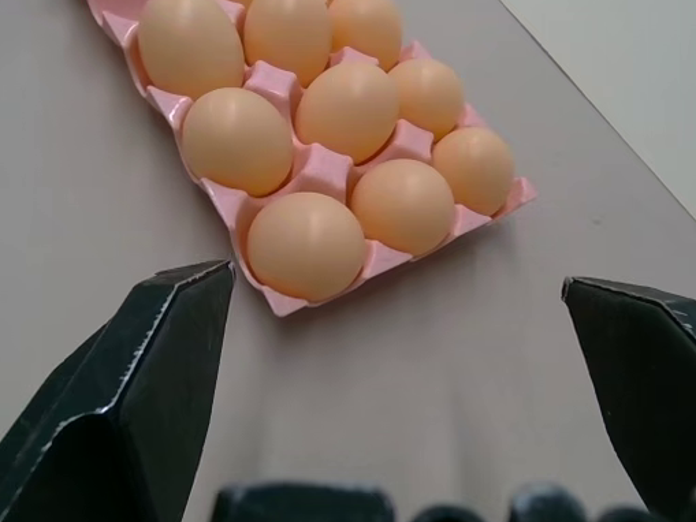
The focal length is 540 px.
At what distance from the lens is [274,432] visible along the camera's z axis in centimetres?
18.2

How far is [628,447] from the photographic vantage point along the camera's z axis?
0.082m

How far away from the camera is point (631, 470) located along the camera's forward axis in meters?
0.081

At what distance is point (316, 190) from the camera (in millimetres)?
209

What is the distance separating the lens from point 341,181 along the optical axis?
210mm

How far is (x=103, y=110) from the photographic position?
9.47 inches

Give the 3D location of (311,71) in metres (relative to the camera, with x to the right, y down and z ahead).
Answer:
(-0.016, -0.085, 0.240)

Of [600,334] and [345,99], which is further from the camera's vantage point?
[345,99]

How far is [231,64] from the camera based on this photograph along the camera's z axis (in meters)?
0.222

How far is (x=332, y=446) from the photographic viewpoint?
18.4cm

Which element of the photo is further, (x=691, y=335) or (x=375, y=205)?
(x=375, y=205)

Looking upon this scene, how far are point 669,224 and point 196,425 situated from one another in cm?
30.9

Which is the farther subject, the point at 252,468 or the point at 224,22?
the point at 224,22

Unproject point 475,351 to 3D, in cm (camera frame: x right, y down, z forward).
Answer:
(5.2, 3.7, 21.9)

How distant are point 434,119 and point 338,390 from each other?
0.423 ft

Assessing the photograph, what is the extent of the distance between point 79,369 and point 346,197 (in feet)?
0.545

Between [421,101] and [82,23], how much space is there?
0.171 m

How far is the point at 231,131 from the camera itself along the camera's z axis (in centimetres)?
19.7

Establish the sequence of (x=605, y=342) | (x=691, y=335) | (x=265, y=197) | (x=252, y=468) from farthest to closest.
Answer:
(x=265, y=197) → (x=252, y=468) → (x=605, y=342) → (x=691, y=335)

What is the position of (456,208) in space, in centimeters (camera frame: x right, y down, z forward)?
(4.5, -2.2, 22.3)

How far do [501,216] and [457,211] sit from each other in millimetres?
33

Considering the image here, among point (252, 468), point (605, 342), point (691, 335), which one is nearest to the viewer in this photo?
point (691, 335)

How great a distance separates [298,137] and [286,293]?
0.075 meters
